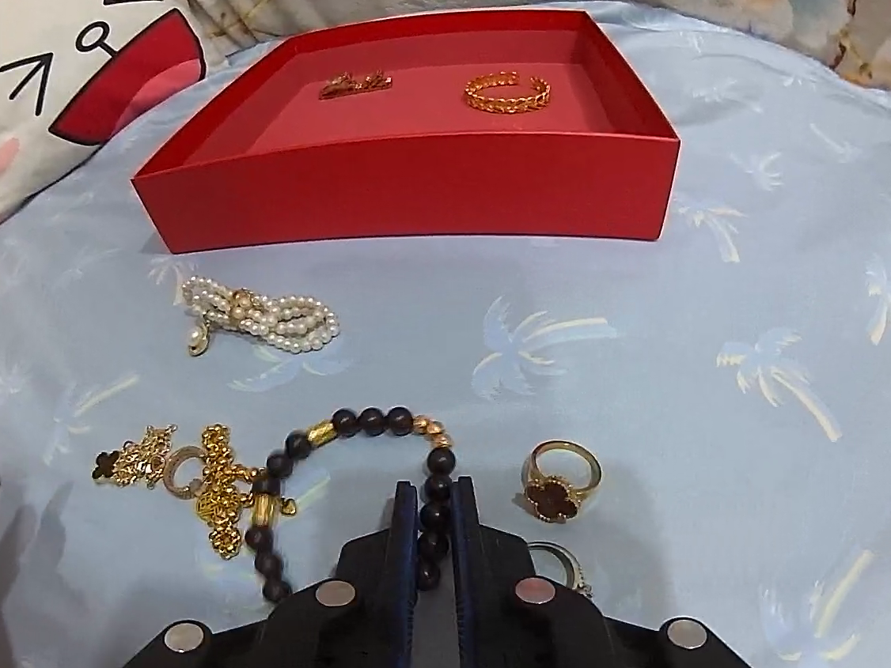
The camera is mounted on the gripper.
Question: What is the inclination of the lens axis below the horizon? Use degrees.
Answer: 47

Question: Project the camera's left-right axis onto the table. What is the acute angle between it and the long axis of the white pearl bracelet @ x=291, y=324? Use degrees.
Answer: 7

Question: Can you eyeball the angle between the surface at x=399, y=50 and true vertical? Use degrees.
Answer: 3

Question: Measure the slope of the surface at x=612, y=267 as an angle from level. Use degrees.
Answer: 0

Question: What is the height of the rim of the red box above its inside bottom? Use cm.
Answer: 4

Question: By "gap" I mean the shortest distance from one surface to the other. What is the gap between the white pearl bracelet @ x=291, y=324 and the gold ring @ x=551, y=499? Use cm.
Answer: 8

